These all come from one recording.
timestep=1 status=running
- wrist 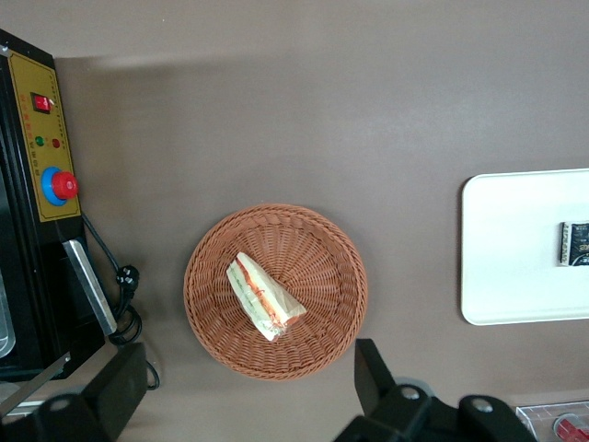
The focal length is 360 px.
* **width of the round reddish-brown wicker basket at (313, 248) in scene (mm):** 289
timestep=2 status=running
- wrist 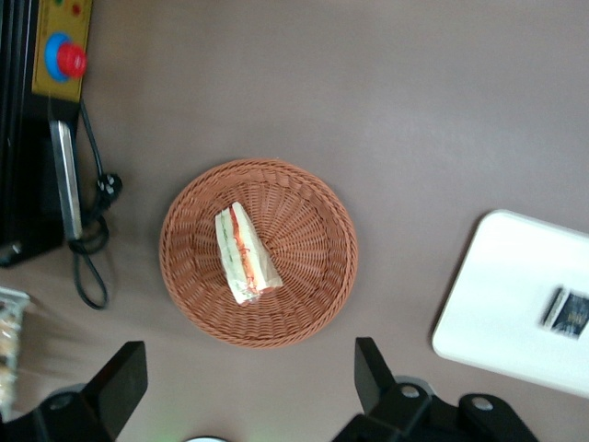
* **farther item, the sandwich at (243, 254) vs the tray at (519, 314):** tray
